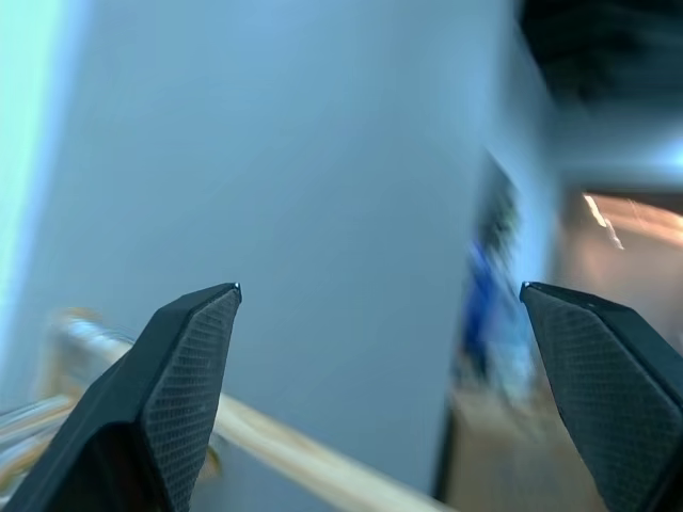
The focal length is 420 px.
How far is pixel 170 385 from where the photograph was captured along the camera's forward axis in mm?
67

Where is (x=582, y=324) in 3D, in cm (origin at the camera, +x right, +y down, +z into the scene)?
(4.7, 1.3, 8.0)

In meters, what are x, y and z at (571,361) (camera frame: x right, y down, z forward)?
(0.047, 0.021, 0.085)

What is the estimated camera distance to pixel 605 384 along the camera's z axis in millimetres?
73

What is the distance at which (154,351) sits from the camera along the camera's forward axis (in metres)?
0.070

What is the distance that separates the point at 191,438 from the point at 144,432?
0.58 inches

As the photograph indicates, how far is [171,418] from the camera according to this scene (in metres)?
0.067

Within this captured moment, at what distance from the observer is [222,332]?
94 millimetres

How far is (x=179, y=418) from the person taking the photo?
2.74 inches

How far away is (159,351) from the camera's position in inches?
2.75

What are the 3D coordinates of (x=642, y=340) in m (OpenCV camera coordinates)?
(0.051, 0.014, 0.069)

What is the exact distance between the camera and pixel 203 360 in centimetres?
8.1

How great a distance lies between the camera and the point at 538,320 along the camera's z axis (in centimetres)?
9.8

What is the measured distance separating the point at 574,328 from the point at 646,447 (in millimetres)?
24

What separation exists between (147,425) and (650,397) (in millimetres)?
76

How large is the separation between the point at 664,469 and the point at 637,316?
0.025m
